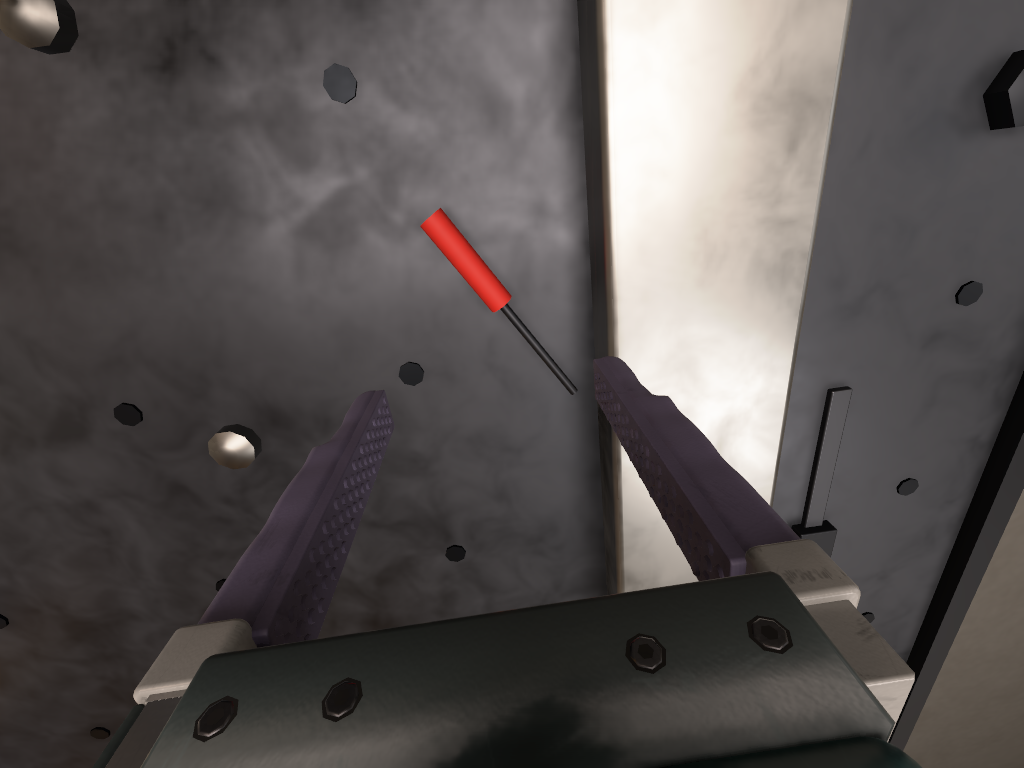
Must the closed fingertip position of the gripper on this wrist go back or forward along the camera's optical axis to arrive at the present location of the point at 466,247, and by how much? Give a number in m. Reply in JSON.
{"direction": "forward", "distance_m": 0.173}

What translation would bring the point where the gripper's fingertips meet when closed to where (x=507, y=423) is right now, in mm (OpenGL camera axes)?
(3, -36, -261)

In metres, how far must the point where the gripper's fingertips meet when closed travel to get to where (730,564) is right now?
0.108

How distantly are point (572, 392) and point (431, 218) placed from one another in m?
0.196

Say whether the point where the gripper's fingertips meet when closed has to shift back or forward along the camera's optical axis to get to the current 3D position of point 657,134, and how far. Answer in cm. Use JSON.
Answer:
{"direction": "forward", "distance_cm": 11.2}

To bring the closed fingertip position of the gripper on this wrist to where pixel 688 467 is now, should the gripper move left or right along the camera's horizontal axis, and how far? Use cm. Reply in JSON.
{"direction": "right", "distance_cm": 4.8}

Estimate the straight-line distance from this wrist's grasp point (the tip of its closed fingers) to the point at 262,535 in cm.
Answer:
9.2

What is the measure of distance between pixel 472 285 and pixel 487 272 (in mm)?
16

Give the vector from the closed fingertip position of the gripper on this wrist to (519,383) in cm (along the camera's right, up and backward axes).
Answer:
(1.5, 0.4, -24.4)

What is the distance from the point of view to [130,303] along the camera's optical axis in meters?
0.358

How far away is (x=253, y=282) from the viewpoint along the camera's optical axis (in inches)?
14.09

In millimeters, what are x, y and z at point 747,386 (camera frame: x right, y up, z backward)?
(200, -2, -361)

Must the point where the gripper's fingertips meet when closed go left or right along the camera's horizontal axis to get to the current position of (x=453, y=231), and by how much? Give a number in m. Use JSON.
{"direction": "left", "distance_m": 0.038}

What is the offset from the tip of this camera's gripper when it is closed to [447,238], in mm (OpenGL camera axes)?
(-43, 118, -166)

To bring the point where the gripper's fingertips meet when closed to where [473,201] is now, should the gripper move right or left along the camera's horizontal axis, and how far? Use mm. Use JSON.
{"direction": "left", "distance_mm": 23}

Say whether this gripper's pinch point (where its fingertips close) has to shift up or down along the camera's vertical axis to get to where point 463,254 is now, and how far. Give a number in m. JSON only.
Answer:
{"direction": "up", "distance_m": 0.107}

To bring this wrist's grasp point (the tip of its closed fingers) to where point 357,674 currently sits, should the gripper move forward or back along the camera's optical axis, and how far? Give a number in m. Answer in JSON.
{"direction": "back", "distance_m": 0.114}

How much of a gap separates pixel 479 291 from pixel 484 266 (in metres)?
0.021

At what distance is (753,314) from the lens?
1.100ft

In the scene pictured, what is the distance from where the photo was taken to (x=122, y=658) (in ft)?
1.735
